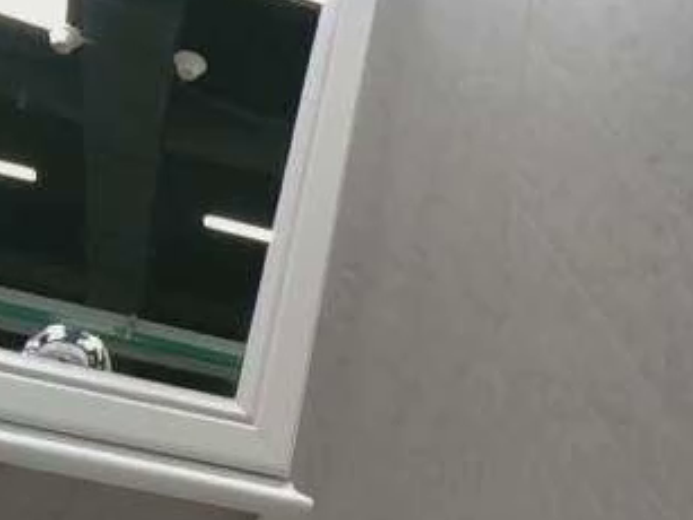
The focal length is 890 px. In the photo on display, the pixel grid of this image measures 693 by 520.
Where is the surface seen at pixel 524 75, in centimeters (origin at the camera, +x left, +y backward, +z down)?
(-18.9, -95.0, -19.2)

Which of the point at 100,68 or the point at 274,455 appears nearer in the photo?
the point at 274,455

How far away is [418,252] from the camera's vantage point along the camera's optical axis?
0.836m

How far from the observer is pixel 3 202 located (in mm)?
704

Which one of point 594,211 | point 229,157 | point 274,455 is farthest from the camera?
point 594,211

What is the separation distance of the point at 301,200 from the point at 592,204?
33.9 centimetres

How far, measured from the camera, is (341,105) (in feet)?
2.524

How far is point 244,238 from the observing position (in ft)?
2.351

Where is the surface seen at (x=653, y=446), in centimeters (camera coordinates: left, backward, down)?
(-28.7, -79.3, 17.4)

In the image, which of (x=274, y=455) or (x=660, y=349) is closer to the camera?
(x=274, y=455)

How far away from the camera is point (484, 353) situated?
802 mm

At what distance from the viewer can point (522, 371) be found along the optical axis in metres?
0.801

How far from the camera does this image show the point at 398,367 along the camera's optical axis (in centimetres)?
77.9

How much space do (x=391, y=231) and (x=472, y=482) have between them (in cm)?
24.8

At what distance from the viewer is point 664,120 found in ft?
3.147

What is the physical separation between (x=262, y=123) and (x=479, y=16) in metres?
0.326

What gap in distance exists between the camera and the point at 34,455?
0.583 m

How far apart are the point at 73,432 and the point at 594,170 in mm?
586

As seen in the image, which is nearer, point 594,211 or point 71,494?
point 71,494

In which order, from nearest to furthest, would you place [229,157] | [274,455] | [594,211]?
[274,455]
[229,157]
[594,211]

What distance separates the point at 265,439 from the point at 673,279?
481 millimetres

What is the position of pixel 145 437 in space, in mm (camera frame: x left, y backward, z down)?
(138, -600, 122)

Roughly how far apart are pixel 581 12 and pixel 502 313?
0.382m
